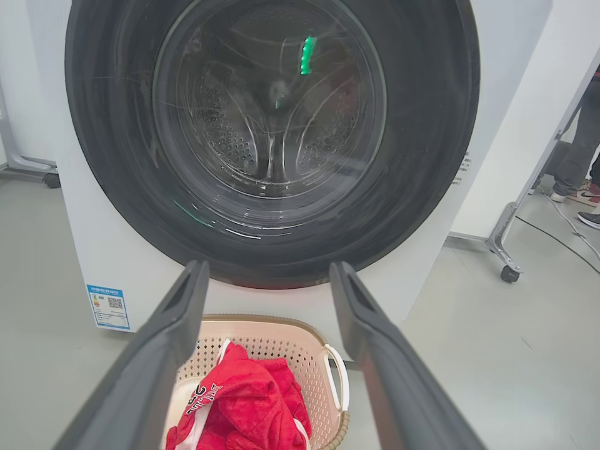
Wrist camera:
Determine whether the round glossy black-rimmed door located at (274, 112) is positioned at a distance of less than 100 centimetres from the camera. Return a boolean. True
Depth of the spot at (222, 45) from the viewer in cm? 36.0
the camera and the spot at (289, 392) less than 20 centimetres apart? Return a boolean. False
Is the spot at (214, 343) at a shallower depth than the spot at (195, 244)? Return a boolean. False
